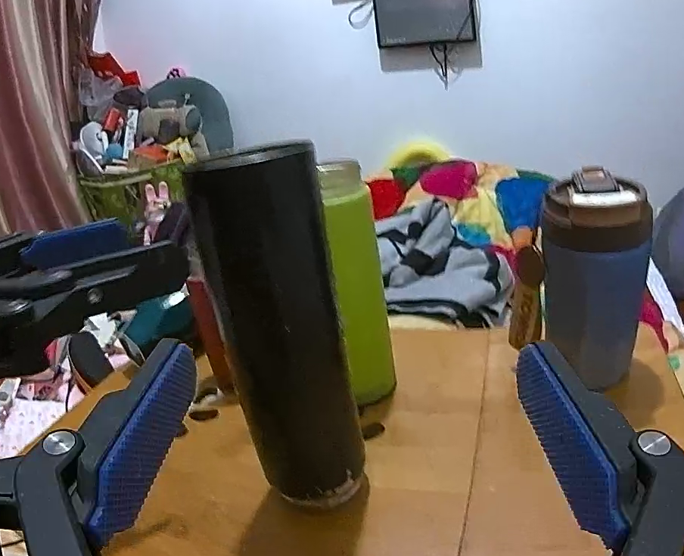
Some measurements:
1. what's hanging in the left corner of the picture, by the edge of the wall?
that's a pinkish curtain.
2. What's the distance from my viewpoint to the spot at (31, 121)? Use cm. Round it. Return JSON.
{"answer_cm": 161}
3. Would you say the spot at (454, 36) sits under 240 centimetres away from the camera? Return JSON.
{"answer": true}
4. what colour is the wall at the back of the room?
the wall is a pale bluish white.
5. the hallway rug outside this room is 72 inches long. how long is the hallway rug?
the hallway rug is 72 inches long.
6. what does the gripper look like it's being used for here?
it looks like it's reaching in to grab or move one of the containers on the table.
